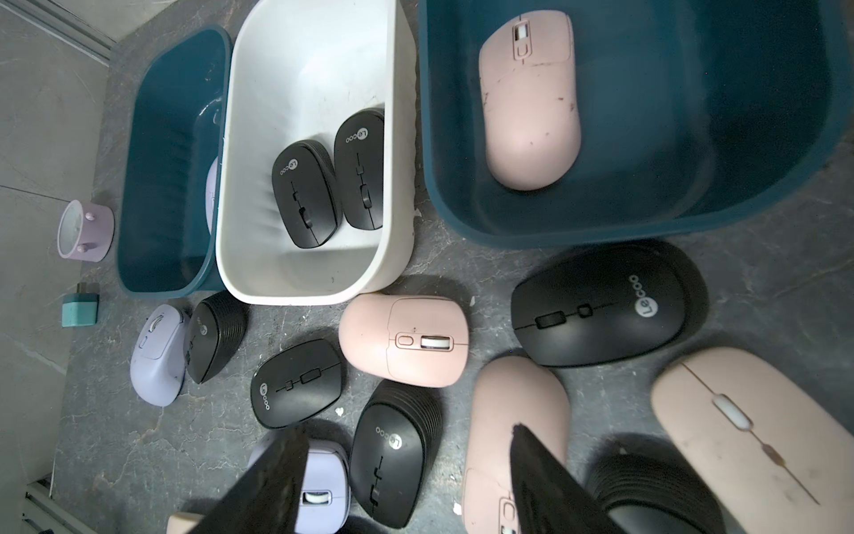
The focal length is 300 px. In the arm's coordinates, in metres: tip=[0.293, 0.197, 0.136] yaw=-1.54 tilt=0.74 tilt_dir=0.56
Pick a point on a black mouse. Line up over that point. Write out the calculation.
Black mouse: at (398, 429)
Spot straight below the gripper: (484, 378)
Offset right in the picture: about -0.055 m
Offset up in the picture: about -0.032 m
Picture right, in the arm's axes = (cos(yaw), sin(yaw)) = (cos(-1.54), sin(-1.54)) = (0.031, -1.000)
Picture up, in the arm's axes = (-sin(yaw), cos(yaw)) = (1.000, 0.031)
Move = offset right * picture right + offset up * picture up = -0.055 * (0.031, -1.000) + (-0.032) * (1.000, 0.031) = (-0.034, 0.054) m
New position = tip + move = (0.293, 0.197) + (-0.034, 0.054) = (0.259, 0.251) m
Length of the move = sqrt((-0.034)^2 + 0.054^2) = 0.064 m
Already lined up (within 0.02 m)? 0.064 >= 0.02, so no
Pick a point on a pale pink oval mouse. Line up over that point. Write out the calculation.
Pale pink oval mouse: at (526, 60)
Spot straight below the gripper: (484, 378)
Offset right in the picture: about 0.037 m
Offset up in the picture: about 0.183 m
Picture right, in the arm's axes = (cos(yaw), sin(yaw)) = (cos(-1.54), sin(-1.54)) = (0.031, -1.000)
Picture up, in the arm's axes = (-sin(yaw), cos(yaw)) = (1.000, 0.031)
Move = offset right * picture right + offset up * picture up = 0.037 * (0.031, -1.000) + 0.183 * (1.000, 0.031) = (0.184, -0.031) m
New position = tip + move = (0.293, 0.197) + (0.184, -0.031) = (0.477, 0.166) m
Length of the move = sqrt(0.184^2 + (-0.031)^2) = 0.187 m
Already lined up (within 0.02 m)? 0.187 >= 0.02, so no
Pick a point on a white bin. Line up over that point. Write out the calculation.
White bin: at (324, 56)
Spot straight below the gripper: (484, 378)
Offset right in the picture: about -0.146 m
Offset up in the picture: about 0.271 m
Picture right, in the arm's axes = (cos(yaw), sin(yaw)) = (cos(-1.54), sin(-1.54)) = (0.031, -1.000)
Picture up, in the arm's axes = (-sin(yaw), cos(yaw)) = (1.000, 0.031)
Move = offset right * picture right + offset up * picture up = -0.146 * (0.031, -1.000) + 0.271 * (1.000, 0.031) = (0.266, 0.154) m
New position = tip + move = (0.293, 0.197) + (0.266, 0.154) = (0.559, 0.351) m
Length of the move = sqrt(0.266^2 + 0.154^2) = 0.307 m
Already lined up (within 0.02 m)? 0.307 >= 0.02, so no
